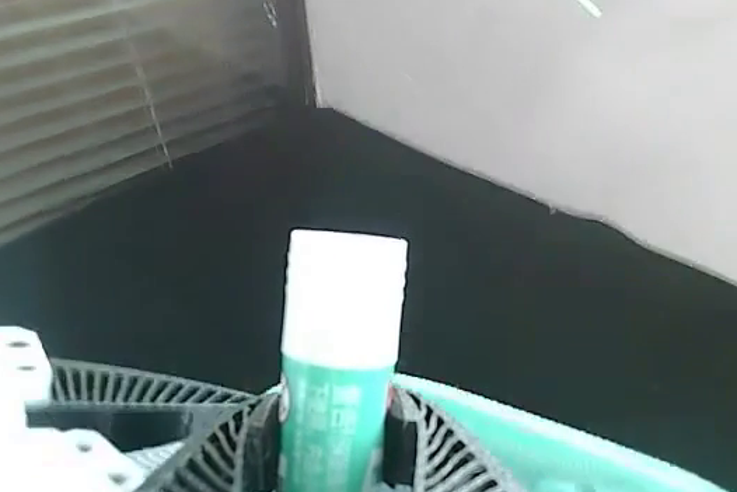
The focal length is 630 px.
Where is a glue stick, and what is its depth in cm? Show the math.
Location: (335, 393)
Endpoints: (281, 437), (382, 443)
Size in the image = √((382 − 281)² + (443 − 437)²) = 101 px
Physical size ≈ 1.9 cm
Distance from the camera = focal length × physical size ÷ size in the image = 630 × 1.9 ÷ 101 = 11.9 cm
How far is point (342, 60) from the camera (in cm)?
71.8
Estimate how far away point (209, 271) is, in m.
0.584
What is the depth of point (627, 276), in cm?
50.3
